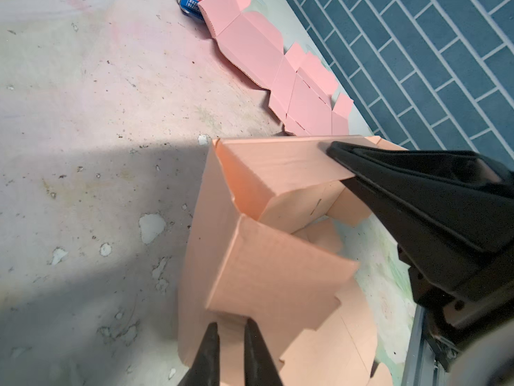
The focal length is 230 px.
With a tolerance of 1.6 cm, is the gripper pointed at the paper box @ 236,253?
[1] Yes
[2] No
[2] No
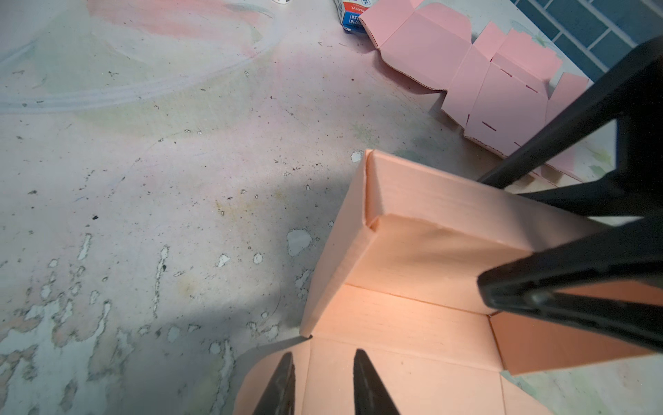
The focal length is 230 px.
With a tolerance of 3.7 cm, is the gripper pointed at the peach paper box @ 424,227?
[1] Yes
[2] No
[2] No
